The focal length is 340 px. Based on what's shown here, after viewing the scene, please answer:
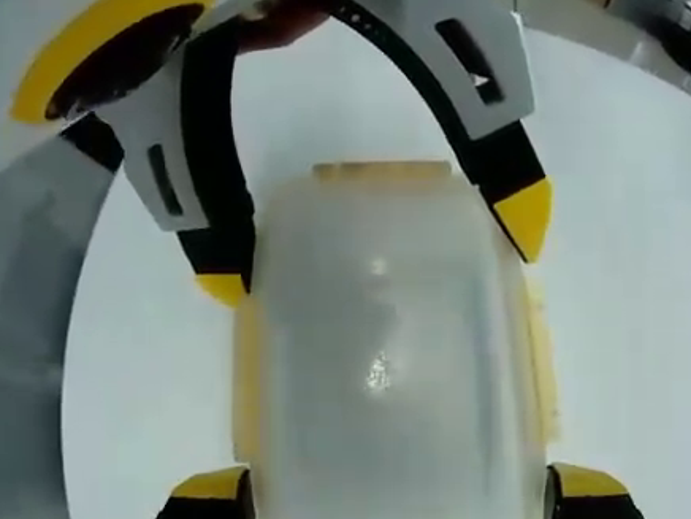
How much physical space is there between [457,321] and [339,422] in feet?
0.25

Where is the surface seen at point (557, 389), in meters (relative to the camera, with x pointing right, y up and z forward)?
(0.123, -0.074, 0.157)

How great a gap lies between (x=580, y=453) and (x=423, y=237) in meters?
0.16

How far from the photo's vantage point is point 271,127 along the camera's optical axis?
270mm

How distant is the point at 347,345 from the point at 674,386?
0.24 m

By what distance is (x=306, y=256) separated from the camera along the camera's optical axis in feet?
0.60

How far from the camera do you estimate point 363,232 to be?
18.3 centimetres

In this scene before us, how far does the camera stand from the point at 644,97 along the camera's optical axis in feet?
0.96

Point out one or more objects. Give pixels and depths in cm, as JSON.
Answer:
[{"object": "container", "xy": [384, 380], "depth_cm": 15.0}]

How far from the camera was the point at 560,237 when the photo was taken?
0.20 m

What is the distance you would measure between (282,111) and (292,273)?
17.4cm

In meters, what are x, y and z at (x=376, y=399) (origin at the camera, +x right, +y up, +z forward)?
(0.013, -0.065, 0.147)

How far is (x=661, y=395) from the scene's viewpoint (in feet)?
0.46

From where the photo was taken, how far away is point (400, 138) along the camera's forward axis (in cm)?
24.9

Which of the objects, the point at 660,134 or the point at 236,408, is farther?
the point at 660,134

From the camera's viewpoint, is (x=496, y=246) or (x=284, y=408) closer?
(x=284, y=408)

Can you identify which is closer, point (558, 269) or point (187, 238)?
point (187, 238)

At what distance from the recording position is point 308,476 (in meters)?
0.13
